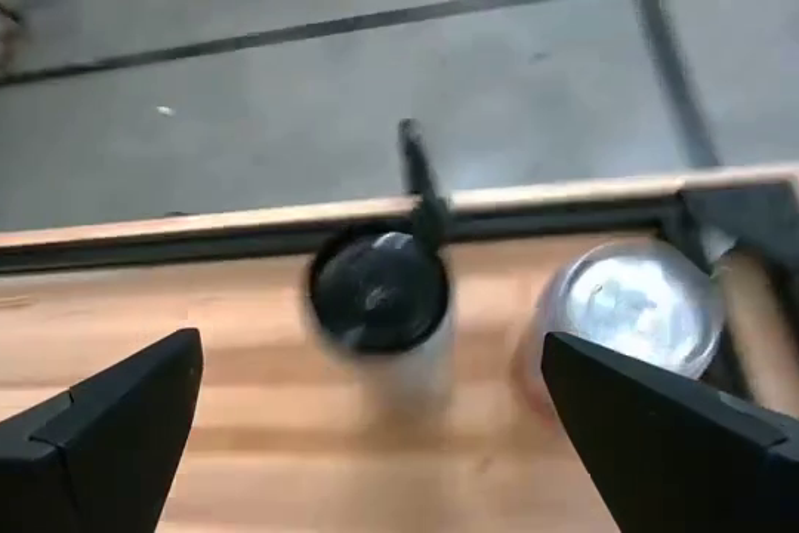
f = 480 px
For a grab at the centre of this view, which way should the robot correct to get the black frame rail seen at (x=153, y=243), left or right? Left.
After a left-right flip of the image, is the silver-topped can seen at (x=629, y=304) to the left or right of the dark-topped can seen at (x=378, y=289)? Left.
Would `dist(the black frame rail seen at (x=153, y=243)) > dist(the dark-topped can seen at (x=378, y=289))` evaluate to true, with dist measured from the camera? Yes.
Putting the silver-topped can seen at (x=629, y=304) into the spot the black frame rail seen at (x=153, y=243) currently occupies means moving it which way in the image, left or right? Left.
